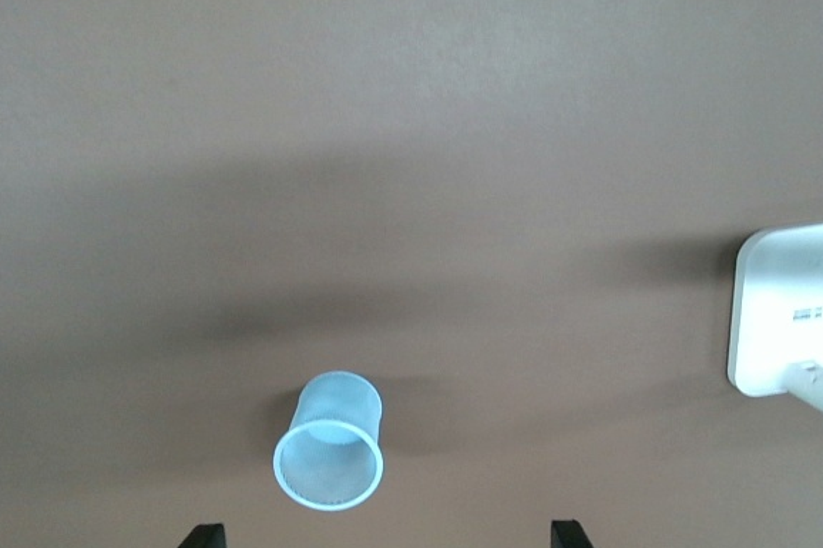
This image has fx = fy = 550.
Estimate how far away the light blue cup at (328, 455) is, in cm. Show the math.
Real size ≈ 12.9 cm
Edges: (328, 372), (328, 511)
Apparent size = 511 - 372 = 139 px
Distance = focal length * real size / apparent size = 550 * 12.9 / 139 = 51.0 cm
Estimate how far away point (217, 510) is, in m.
0.58
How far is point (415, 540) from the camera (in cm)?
61.4
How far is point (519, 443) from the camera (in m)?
0.57
